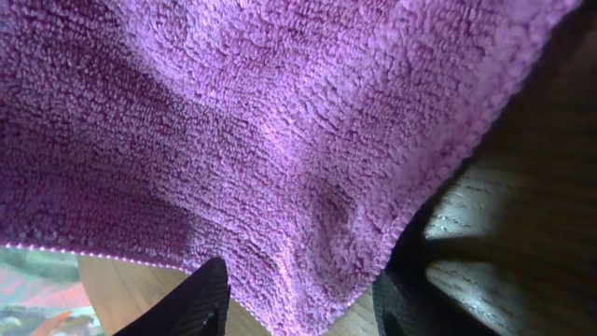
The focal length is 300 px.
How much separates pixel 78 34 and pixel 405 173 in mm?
129

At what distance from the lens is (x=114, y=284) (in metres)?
0.41

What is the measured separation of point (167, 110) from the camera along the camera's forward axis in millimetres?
125

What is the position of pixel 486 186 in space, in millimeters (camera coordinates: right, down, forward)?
(46, 5, 73)

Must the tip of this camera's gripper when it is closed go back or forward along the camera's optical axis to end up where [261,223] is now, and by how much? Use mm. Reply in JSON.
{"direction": "forward", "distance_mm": 29}

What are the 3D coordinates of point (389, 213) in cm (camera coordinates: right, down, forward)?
(2.7, 1.3, 8.7)

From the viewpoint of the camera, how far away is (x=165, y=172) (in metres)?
0.13

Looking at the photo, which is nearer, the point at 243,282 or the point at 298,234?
the point at 298,234

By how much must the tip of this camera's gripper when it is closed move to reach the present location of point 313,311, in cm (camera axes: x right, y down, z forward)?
(0.7, 1.9, 1.8)

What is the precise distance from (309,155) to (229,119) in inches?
1.48

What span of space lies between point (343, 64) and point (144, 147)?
9.3cm

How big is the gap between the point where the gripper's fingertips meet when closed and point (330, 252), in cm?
1.5

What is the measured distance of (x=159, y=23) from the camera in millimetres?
110

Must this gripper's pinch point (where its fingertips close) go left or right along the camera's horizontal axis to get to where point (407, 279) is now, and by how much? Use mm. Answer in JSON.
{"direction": "right", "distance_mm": 34}

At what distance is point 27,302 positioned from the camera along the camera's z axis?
1017 mm

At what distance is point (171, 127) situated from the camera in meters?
0.13

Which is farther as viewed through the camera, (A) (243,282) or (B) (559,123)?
(A) (243,282)

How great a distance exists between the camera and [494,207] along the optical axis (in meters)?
0.07

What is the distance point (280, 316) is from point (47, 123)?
126mm

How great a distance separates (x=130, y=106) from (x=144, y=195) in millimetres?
39

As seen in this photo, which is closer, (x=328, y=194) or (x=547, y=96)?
(x=547, y=96)

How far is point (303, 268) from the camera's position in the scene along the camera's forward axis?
0.11m

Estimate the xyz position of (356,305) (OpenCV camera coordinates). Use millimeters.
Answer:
(21, 48, 105)

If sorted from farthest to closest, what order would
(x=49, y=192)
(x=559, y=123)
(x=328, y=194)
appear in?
(x=49, y=192), (x=328, y=194), (x=559, y=123)

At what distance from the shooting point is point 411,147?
81 mm

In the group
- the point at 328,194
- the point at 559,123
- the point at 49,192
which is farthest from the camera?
the point at 49,192

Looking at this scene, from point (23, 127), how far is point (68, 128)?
1.7 cm
